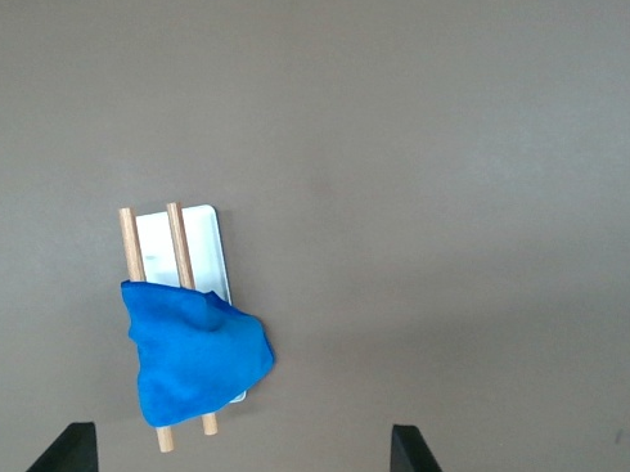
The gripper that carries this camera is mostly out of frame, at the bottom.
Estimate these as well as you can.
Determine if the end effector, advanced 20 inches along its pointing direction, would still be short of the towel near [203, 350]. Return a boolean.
False
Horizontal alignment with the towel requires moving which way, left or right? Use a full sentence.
In this image, the towel sits on the gripper's left.
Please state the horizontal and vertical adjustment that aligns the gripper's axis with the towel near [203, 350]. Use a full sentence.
To line the gripper up with the towel near [203, 350] in its own frame, it should move 2.4 inches to the left and 2.0 inches down.
